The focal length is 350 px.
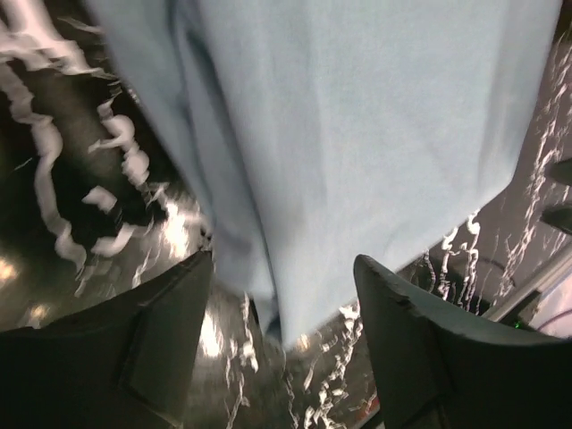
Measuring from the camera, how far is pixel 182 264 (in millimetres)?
126

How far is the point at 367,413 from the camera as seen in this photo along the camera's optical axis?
1.234 ft

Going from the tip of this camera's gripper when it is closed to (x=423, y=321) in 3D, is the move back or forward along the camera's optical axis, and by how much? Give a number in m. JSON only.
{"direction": "back", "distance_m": 0.069}

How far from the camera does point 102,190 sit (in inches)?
5.56

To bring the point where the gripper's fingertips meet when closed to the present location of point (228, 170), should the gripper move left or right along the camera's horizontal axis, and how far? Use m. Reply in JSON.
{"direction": "left", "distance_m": 0.022}

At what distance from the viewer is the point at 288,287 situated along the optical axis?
17.5cm

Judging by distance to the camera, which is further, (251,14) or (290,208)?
(290,208)

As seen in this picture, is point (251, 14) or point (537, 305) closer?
point (251, 14)

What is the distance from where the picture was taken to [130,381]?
75 mm

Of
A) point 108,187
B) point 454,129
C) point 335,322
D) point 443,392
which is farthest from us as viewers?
point 335,322

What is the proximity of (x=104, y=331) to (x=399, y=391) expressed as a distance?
0.254ft

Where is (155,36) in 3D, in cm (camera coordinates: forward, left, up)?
(12.2, 4.7, 6.4)

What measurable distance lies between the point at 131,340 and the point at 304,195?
0.327 feet

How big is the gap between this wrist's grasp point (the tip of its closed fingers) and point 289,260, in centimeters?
1.8

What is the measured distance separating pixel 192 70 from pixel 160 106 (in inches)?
0.92

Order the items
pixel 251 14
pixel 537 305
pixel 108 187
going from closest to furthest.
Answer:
pixel 251 14, pixel 108 187, pixel 537 305

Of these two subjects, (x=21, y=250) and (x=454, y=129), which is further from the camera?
(x=454, y=129)

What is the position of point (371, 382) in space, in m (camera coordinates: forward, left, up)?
(0.352, -0.085, -0.168)

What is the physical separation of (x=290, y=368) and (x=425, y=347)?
0.204 m

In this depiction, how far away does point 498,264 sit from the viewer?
437 millimetres

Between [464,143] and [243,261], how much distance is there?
169mm

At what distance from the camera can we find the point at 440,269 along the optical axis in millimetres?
347

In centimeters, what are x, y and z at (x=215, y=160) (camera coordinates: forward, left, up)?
(14.3, 2.9, 2.3)

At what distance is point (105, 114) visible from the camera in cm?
13.2

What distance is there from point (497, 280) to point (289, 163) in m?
0.429

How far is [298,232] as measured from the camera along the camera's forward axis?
0.164 meters

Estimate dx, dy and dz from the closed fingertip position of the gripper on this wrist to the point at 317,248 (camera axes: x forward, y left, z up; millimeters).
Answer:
(29, -17, 4)
